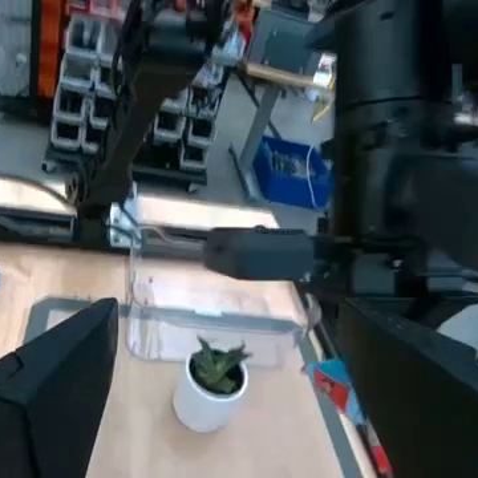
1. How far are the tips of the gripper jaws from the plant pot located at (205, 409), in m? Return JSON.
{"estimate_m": 0.410}
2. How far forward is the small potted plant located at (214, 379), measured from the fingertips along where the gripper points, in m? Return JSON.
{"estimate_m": 0.305}
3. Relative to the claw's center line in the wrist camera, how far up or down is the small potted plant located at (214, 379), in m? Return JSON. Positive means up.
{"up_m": -0.261}
